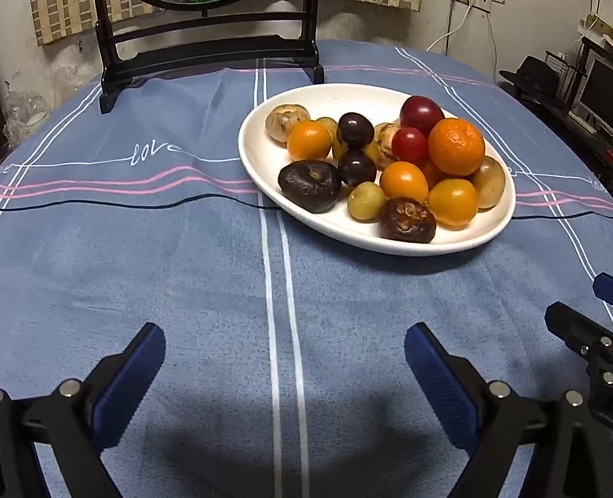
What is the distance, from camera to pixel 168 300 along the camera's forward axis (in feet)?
0.575

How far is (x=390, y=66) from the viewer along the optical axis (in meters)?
0.469

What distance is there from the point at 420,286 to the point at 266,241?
108mm

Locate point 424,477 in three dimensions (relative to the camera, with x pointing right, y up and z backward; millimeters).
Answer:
(64, -119, -118)

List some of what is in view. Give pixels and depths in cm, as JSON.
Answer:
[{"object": "round table", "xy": [134, 271], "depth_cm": 18.6}]

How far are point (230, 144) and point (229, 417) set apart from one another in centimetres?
25.1

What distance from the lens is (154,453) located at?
0.117m

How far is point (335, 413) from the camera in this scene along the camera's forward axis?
0.468 ft

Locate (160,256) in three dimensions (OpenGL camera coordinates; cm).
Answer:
(-10.1, -0.6, -19.6)

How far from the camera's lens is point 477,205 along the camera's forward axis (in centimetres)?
21.3

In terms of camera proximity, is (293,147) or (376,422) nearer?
(376,422)

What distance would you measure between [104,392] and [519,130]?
0.539 m

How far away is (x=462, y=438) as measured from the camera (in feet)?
0.215

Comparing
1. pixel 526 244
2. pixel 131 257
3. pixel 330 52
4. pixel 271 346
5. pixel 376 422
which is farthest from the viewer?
pixel 330 52

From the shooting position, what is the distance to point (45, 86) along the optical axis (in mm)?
810

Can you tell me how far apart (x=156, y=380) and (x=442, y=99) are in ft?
1.601

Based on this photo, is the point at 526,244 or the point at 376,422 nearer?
the point at 376,422

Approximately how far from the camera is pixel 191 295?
0.590ft
